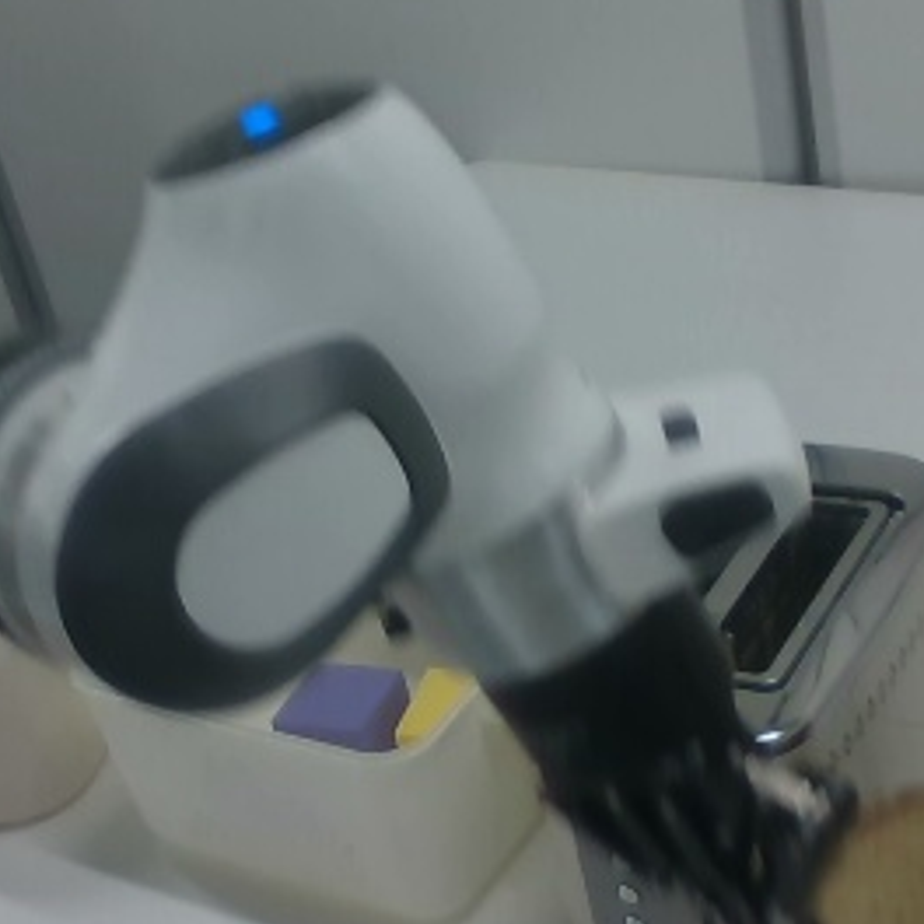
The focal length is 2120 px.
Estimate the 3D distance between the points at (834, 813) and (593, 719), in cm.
8.3
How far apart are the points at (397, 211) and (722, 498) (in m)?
0.13
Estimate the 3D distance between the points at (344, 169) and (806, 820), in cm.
25.2
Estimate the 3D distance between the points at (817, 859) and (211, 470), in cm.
24.3
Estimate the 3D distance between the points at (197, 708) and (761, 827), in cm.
22.7
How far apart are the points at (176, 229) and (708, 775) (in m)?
0.24
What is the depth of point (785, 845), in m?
0.66
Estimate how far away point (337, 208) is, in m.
0.56
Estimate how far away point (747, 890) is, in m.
0.70
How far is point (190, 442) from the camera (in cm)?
53.9
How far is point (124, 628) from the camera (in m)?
0.54
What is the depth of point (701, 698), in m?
0.65
